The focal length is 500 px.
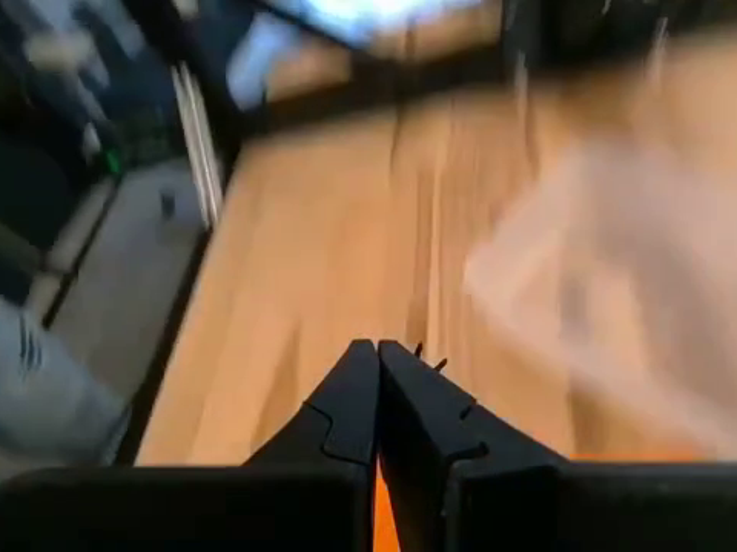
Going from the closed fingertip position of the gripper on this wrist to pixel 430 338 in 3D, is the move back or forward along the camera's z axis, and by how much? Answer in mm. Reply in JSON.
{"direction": "forward", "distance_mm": 248}

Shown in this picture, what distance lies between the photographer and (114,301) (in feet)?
5.941

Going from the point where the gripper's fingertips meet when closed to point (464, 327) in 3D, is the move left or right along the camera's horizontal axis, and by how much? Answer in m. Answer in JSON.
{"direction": "right", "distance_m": 0.063}

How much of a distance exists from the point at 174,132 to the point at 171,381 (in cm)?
37.0

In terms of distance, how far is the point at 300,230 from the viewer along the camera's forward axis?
46.7 centimetres

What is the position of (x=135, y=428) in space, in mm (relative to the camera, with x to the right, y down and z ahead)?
(-193, 127, 397)

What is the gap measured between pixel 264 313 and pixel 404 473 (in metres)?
0.356

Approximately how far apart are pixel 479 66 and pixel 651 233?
241mm

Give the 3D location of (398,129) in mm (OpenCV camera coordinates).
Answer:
(29, -147, 503)

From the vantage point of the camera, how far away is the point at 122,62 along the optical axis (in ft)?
5.340

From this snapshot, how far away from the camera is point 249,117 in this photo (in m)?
0.565

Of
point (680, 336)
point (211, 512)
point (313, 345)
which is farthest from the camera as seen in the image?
point (313, 345)

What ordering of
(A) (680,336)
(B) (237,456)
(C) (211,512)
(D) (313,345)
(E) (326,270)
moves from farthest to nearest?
(E) (326,270) → (D) (313,345) → (B) (237,456) → (A) (680,336) → (C) (211,512)

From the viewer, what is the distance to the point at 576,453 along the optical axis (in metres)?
0.287

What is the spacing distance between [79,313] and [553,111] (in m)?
1.938

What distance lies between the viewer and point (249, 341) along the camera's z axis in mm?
412

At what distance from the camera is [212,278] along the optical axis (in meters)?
0.471

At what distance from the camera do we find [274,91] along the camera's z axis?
1.982ft

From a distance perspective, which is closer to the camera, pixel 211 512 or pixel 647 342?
pixel 211 512

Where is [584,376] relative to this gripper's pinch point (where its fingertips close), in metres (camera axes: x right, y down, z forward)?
(0.125, 0.042, 0.197)

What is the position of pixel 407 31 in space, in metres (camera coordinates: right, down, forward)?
(0.045, -0.293, 0.598)

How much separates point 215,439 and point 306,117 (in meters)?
0.354

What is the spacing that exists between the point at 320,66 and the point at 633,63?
0.334m

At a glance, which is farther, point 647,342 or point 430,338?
point 430,338

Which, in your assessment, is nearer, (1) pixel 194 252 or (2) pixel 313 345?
(2) pixel 313 345

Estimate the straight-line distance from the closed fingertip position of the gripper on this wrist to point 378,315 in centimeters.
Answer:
27.4

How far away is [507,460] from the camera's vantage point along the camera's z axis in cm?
6.0
